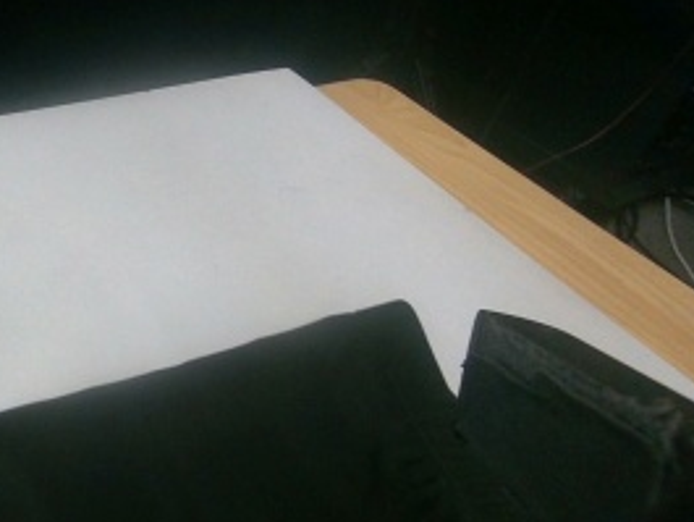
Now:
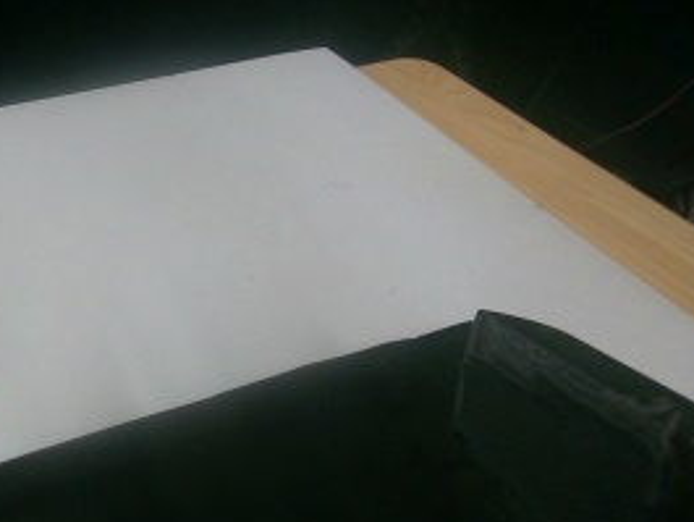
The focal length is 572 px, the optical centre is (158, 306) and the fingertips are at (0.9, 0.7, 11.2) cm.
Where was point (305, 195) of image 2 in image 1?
[264, 197]
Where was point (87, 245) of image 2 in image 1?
[71, 238]
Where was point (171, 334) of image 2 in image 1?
[141, 313]
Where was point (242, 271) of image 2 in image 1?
[205, 261]
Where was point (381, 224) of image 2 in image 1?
[329, 222]
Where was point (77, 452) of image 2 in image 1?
[59, 409]
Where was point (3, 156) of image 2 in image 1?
out of view
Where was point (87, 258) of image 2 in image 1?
[71, 249]
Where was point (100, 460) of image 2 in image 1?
[79, 414]
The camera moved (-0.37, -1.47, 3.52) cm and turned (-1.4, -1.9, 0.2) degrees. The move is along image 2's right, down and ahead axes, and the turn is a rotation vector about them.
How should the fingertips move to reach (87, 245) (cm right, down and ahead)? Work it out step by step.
In image 1: (71, 238)
Lens distortion: small
With the camera's turn undone = (71, 238) rotated by (1.4, 1.9, -0.2) degrees = (90, 224)
Disparity in y = 224 − 245 = -21 px
Pixels from centre = 224 − 306 = -82 px
Depth = (focal length × move down − pixels from centre × move ahead) ÷ disparity = (572 × (-1.47) − (-82) × 3.52) ÷ (-21) = (-840.84 − (-288.64)) ÷ (-21) = -552.2 ÷ (-21) = 26.3 cm
Right of the camera = (x − centre x) × depth ÷ focal length = (87 − 158) × 26.3 ÷ 572 = -3.3 cm
Down from the camera = (y − centre y) × depth ÷ focal length = (245 − 306) × 26.3 ÷ 572 = -2.8 cm
Offset = (right, down, depth) − fingertips = (-3.3, -2.8, 26.3) − (0.9, 0.7, 11.2) = (-4.2, -3.5, 15.1) cm
Would closing now pinch that exact spot? no
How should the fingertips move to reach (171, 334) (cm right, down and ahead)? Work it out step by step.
In image 1: (141, 313)
Lens distortion: small
With the camera's turn undone = (141, 313) rotated by (1.4, 1.9, -0.2) degrees = (160, 299)
Disparity in y = 299 − 334 = -35 px
Pixels from centre = 299 − 306 = -7 px
Depth = (focal length × move down − pixels from centre × move ahead) ÷ disparity = (572 × (-1.47) − (-7) × 3.52) ÷ (-35) = (-840.84 − (-24.64)) ÷ (-35) = -816.2 ÷ (-35) = 23.3 cm
Right of the camera = (x − centre x) × depth ÷ focal length = (171 − 158) × 23.3 ÷ 572 = 0.5 cm
Down from the camera = (y − centre y) × depth ÷ focal length = (334 − 306) × 23.3 ÷ 572 = 1.1 cm
Offset = (right, down, depth) − fingertips = (0.5, 1.1, 23.3) − (0.9, 0.7, 11.2) = (-0.4, 0.4, 12.1) cm
Would closing now pinch that exact spot? no
